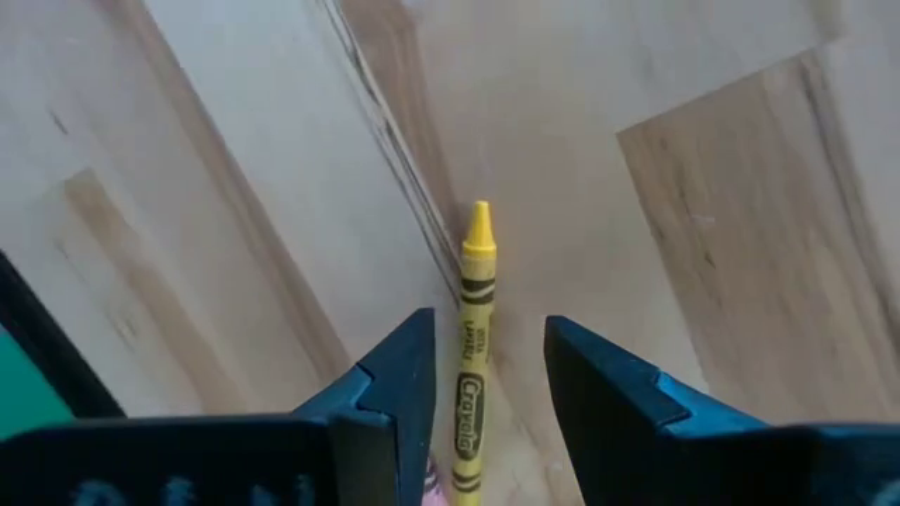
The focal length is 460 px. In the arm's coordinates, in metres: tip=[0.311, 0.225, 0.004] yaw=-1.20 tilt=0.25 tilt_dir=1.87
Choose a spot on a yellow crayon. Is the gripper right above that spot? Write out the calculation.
Yellow crayon: pixel (471, 350)
Going straight down, the gripper lands at: (507, 311)
Offset right in the picture ≈ -0.009 m
Offset up in the picture ≈ -0.009 m
Picture right, in the arm's axes = (cos(yaw), sin(yaw)) = (cos(-1.20), sin(-1.20)) = (0.362, -0.932)
Picture up, in the arm's axes = (-sin(yaw), cos(yaw)) = (0.932, 0.362)
Move = offset right * picture right + offset up * picture up = -0.009 * (0.362, -0.932) + (-0.009) * (0.932, 0.362) = (-0.012, 0.005) m
Target = tip + move = (0.311, 0.225) + (-0.012, 0.005) = (0.299, 0.230) m
Distance to move = sqrt((-0.012)^2 + 0.005^2) = 0.013 m
Lined up (within 0.02 m)? 0.013 < 0.02, so yes
